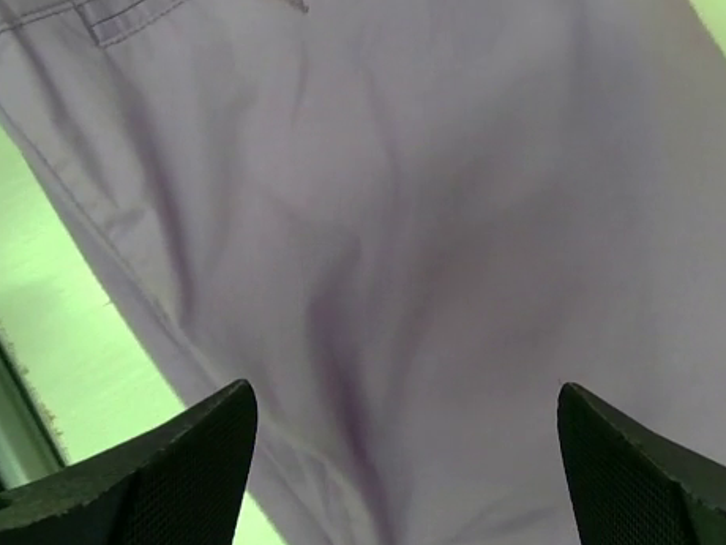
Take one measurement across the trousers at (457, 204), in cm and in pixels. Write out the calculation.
Physical size ~ 23.8 cm
Edge pixels: (178, 391), (709, 36)
Size in pixels = sqrt((709 - 178)**2 + (391 - 36)**2) = 639 px
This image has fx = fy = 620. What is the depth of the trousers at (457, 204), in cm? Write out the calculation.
Depth = focal length * physical size / size in pixels = 620 * 23.8 / 639 = 23.1 cm
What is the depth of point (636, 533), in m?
0.10
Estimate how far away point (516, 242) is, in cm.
22.5
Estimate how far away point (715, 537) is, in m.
0.07
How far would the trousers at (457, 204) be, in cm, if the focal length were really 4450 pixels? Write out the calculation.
Depth = focal length * physical size / size in pixels = 4450 * 23.8 / 639 = 165.7 cm
